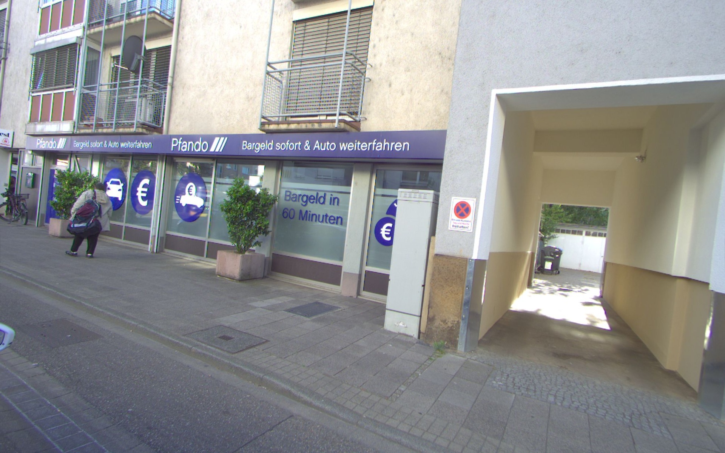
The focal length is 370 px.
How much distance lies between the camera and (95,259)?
8.06 m

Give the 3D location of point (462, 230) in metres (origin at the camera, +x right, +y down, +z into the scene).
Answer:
(1.23, -0.08, 4.63)

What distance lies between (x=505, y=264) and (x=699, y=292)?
2.63 metres

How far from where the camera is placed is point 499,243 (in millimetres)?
5851

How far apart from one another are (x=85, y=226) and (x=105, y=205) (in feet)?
2.22

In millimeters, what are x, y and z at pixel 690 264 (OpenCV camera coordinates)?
(4171, 336, 4764)

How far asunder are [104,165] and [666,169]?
45.1 ft

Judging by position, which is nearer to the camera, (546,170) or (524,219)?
(524,219)

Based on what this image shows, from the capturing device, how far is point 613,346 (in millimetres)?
5871

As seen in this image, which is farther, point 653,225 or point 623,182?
point 623,182

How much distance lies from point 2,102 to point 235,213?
581 inches

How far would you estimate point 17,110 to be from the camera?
13.9m

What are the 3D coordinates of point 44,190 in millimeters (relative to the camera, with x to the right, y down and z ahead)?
(-10954, -1512, 12758)

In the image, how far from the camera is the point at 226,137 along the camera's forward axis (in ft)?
26.2

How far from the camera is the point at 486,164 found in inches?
178

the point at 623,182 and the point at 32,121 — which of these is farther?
the point at 32,121

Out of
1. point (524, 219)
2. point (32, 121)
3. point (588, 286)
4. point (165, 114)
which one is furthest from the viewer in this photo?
point (588, 286)

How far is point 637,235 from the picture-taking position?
7.71 metres

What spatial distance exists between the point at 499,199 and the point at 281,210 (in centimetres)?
468

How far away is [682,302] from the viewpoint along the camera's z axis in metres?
4.92

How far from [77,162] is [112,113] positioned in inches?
136

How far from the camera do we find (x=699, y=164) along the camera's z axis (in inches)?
189

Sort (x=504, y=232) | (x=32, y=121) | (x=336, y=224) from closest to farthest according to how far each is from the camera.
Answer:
1. (x=504, y=232)
2. (x=336, y=224)
3. (x=32, y=121)
